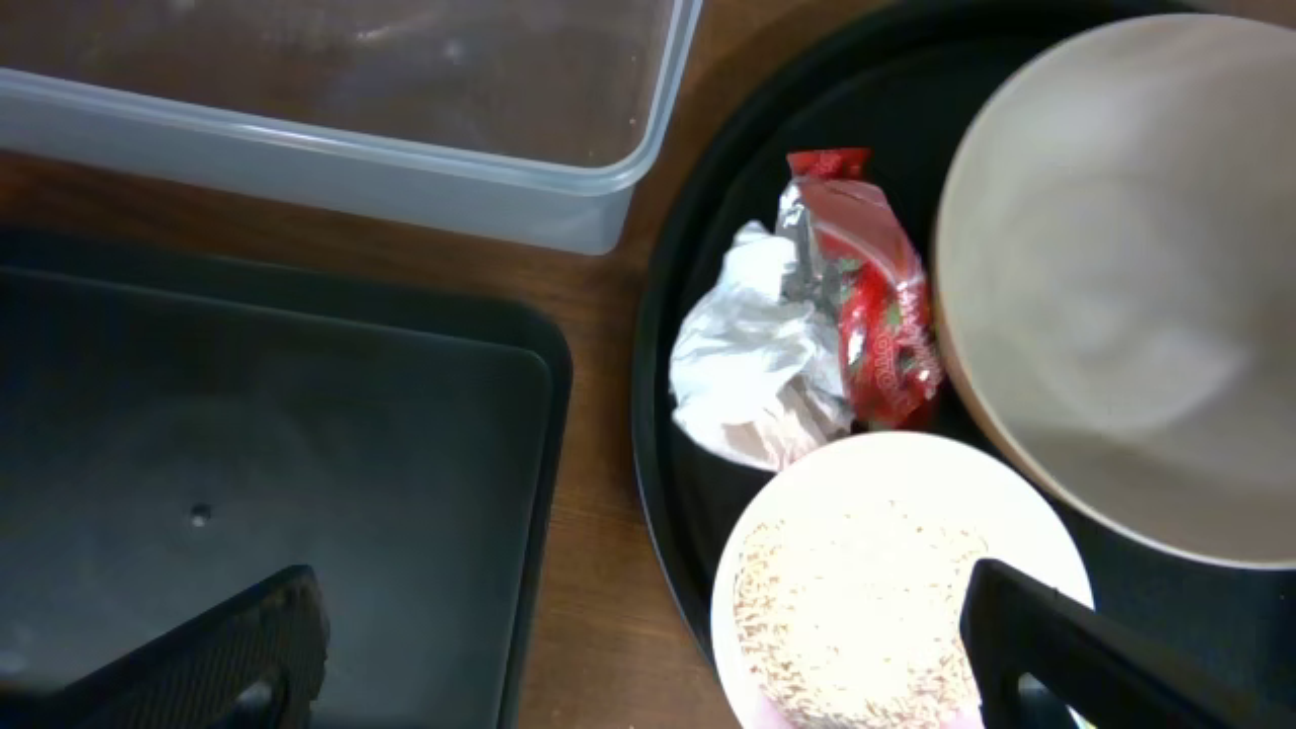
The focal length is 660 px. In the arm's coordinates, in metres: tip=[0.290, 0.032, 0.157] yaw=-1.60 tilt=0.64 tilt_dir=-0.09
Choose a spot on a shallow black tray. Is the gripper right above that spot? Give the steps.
Shallow black tray: pixel (887, 90)
Going straight down, the gripper lands at: (626, 526)
Offset right in the picture ≈ 0.114 m
Offset up in the picture ≈ 0.191 m
Picture right, in the arm's axes = (cos(yaw), sin(yaw)) = (cos(-1.60), sin(-1.60)) = (-0.029, -1.000)
Picture up, in the arm's axes = (-sin(yaw), cos(yaw)) = (1.000, -0.029)
Move = offset right · picture right + offset up · picture up = 0.114 · (-0.029, -1.000) + 0.191 · (1.000, -0.029) = (0.188, -0.120) m
Goal = tip + move = (0.290, 0.032) + (0.188, -0.120) = (0.478, -0.088) m
Length of the move = √(0.188² + (-0.120)²) = 0.223 m
Lined up (within 0.02 m)? 0.223 ≥ 0.02, so no
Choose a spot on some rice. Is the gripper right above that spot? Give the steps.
Rice: pixel (853, 578)
Going straight down, the gripper lands at: (626, 526)
Offset right in the picture ≈ 0.077 m
Offset up in the picture ≈ -0.014 m
Picture right, in the arm's axes = (cos(yaw), sin(yaw)) = (cos(-1.60), sin(-1.60)) = (-0.029, -1.000)
Picture up, in the arm's axes = (-sin(yaw), cos(yaw)) = (1.000, -0.029)
Move = offset right · picture right + offset up · picture up = 0.077 · (-0.029, -1.000) + (-0.014) · (1.000, -0.029) = (-0.016, -0.077) m
Goal = tip + move = (0.290, 0.032) + (-0.016, -0.077) = (0.274, -0.045) m
Length of the move = √((-0.016)² + (-0.077)²) = 0.079 m
Lined up (within 0.02 m)? 0.079 ≥ 0.02, so no
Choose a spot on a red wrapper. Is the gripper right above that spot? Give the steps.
Red wrapper: pixel (894, 373)
Going straight down, the gripper lands at: (626, 526)
Offset right in the picture ≈ 0.095 m
Offset up in the picture ≈ 0.057 m
Picture right, in the arm's axes = (cos(yaw), sin(yaw)) = (cos(-1.60), sin(-1.60)) = (-0.029, -1.000)
Picture up, in the arm's axes = (-sin(yaw), cos(yaw)) = (1.000, -0.029)
Move = offset right · picture right + offset up · picture up = 0.095 · (-0.029, -1.000) + 0.057 · (1.000, -0.029) = (0.054, -0.097) m
Goal = tip + move = (0.290, 0.032) + (0.054, -0.097) = (0.344, -0.065) m
Length of the move = √(0.054² + (-0.097)²) = 0.111 m
Lined up (within 0.02 m)? 0.111 ≥ 0.02, so no
